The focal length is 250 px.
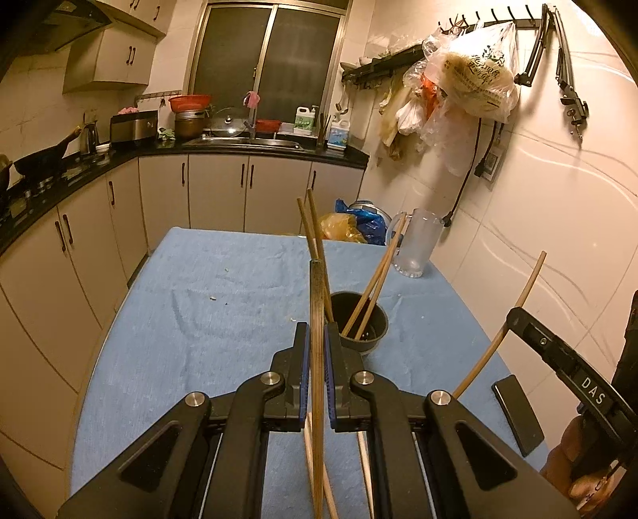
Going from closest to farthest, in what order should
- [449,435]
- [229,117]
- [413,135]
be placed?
[449,435]
[413,135]
[229,117]

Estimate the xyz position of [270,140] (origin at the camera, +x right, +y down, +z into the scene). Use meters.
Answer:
(-0.328, -0.884, 1.549)

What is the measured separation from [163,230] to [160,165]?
17.76 inches

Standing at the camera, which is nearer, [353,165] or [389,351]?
[389,351]

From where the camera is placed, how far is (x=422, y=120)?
76.7cm

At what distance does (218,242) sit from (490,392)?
2.060ft

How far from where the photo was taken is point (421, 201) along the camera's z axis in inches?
35.16

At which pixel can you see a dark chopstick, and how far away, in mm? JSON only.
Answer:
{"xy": [318, 303], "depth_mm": 124}

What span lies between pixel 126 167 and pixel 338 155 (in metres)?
1.304

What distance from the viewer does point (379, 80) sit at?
3.811 ft

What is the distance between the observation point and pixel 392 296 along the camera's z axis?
48.8 centimetres

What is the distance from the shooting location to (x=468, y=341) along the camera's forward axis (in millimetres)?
408

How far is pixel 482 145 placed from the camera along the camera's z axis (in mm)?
550

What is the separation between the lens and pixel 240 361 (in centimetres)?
30.0

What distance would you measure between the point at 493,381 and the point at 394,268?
354mm

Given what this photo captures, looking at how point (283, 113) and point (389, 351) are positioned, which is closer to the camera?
point (389, 351)

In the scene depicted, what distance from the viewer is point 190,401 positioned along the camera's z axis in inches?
2.51

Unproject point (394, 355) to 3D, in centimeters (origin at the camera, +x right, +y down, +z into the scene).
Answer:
(12.2, 14.2, 35.8)
